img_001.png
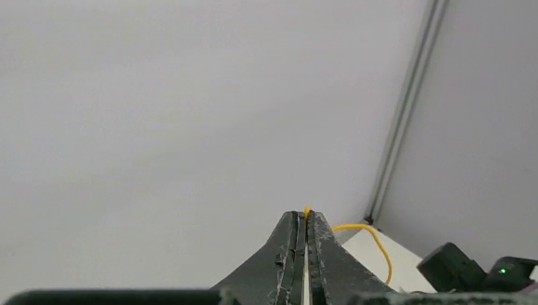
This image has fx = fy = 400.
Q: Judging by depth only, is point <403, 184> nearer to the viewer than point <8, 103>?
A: no
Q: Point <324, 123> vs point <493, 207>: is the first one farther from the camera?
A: no
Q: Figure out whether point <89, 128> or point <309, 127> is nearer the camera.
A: point <89, 128>
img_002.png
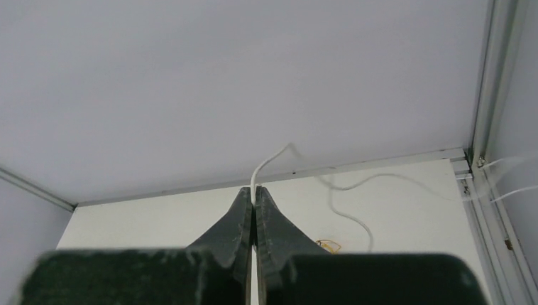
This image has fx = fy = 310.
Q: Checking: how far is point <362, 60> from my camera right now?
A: about 47.1 centimetres
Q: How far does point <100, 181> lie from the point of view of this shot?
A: about 87.2 centimetres
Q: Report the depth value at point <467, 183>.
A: about 56.7 centimetres
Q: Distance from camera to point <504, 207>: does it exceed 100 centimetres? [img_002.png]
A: no
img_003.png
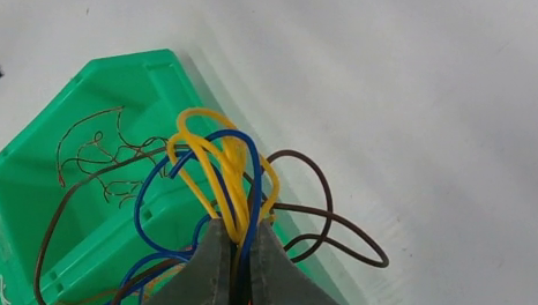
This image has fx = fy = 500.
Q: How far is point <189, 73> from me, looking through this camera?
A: about 42.1 centimetres
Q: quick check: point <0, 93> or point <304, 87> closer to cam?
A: point <304, 87>
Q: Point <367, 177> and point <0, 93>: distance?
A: about 39.6 centimetres
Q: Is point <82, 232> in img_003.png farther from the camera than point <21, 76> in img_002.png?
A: no
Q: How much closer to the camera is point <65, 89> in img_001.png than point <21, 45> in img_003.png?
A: 14.9 centimetres
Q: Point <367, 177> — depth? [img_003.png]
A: about 34.7 centimetres
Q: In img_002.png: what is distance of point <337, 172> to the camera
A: about 67.5 centimetres
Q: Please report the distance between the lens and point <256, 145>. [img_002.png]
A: about 67.1 centimetres
